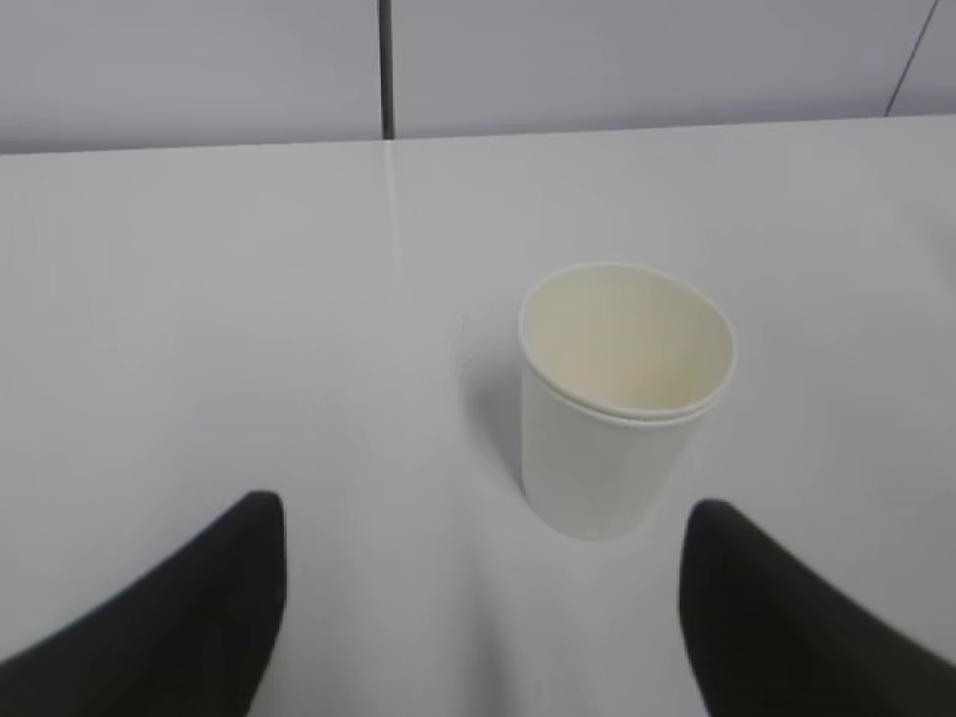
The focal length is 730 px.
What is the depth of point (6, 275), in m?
0.37
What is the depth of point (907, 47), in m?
0.54
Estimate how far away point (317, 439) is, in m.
0.30
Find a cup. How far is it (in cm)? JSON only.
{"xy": [629, 351], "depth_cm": 28.1}
